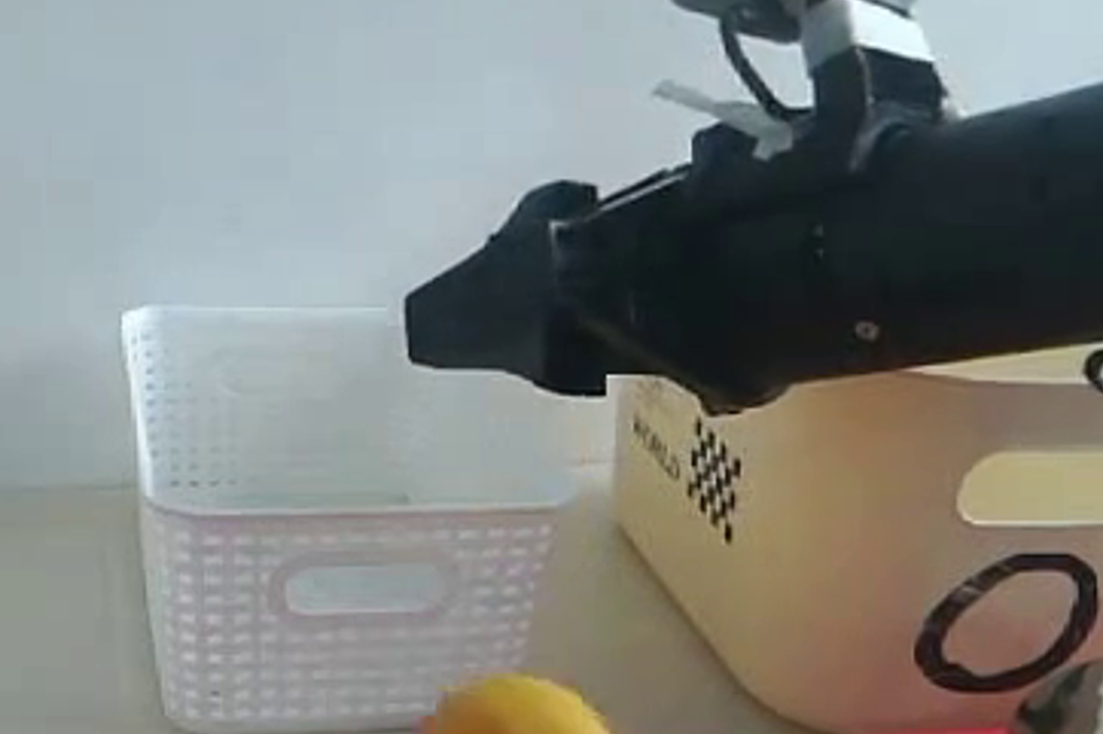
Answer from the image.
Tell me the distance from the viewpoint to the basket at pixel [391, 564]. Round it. It's roughly 49 cm from the lens.
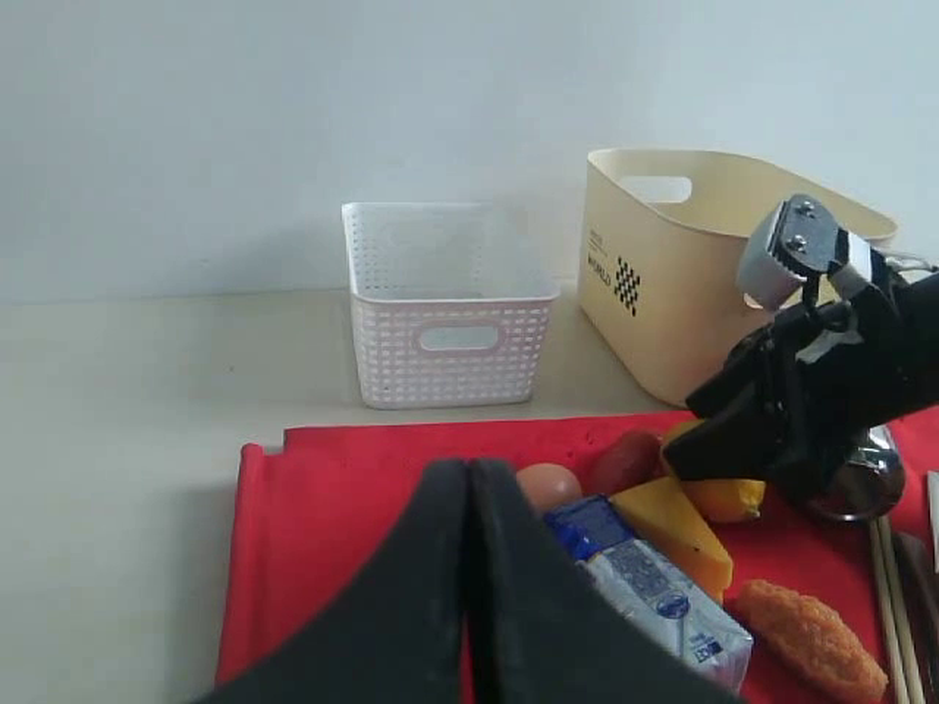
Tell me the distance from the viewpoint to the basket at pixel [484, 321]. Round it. It's roughly 49 cm from the lens.
